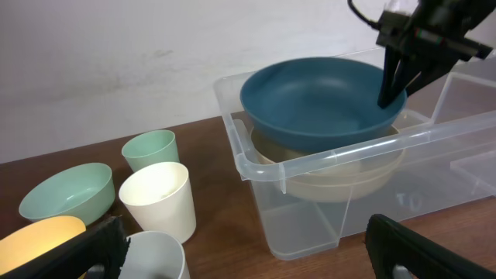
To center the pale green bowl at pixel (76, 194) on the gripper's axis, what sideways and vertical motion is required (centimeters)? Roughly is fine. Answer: 29cm left and 19cm down.
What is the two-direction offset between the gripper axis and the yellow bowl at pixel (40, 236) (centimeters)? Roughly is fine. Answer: 25cm left and 17cm down.
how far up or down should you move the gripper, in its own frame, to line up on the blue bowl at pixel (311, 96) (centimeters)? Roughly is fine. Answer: 4cm down.
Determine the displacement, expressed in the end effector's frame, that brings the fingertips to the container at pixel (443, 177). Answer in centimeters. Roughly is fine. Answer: 20cm right, 8cm down and 14cm forward.
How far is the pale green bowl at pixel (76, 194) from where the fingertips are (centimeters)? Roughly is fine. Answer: Approx. 43cm.
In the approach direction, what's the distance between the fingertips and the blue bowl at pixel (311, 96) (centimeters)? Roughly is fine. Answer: Approx. 30cm.
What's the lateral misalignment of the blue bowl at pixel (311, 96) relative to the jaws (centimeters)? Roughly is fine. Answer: 9cm right.
